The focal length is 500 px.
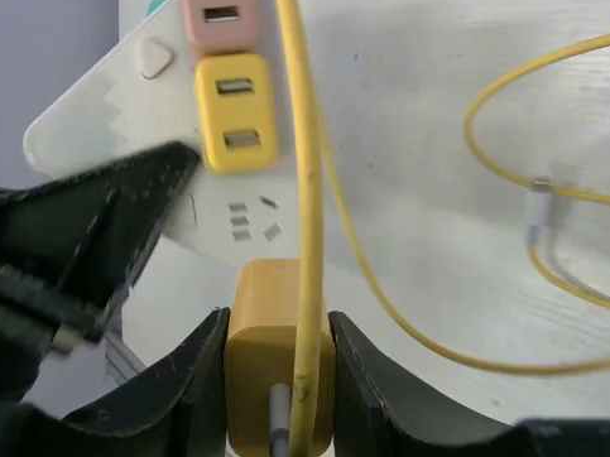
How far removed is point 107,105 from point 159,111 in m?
0.021

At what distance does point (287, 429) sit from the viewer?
0.113m

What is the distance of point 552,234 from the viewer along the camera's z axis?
221mm

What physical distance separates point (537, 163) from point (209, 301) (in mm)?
316

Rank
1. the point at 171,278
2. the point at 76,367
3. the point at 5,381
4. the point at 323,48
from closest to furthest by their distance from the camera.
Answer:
1. the point at 5,381
2. the point at 323,48
3. the point at 171,278
4. the point at 76,367

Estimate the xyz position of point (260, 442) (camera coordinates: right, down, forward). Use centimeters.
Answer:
(-1.1, 5.5, 12.2)

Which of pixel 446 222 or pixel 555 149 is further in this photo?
pixel 446 222

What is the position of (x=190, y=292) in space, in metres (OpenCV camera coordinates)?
(-0.113, 0.063, 0.481)

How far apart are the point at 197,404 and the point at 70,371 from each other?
2.143 ft

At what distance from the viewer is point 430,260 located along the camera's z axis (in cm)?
26.9

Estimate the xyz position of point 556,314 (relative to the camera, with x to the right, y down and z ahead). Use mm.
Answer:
(111, 39, 221)

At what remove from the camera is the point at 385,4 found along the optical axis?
27.8 centimetres

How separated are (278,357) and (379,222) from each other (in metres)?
0.184

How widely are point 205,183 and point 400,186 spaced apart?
11.3 centimetres

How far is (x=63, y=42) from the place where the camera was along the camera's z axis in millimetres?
546

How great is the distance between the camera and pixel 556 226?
0.219 meters

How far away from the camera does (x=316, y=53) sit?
32.1 centimetres

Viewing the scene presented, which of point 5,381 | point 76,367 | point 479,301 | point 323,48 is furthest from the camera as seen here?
point 76,367

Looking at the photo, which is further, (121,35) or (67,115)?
(121,35)

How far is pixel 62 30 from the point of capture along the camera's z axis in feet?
1.779

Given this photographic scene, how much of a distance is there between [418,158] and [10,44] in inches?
18.31

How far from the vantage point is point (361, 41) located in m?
0.292
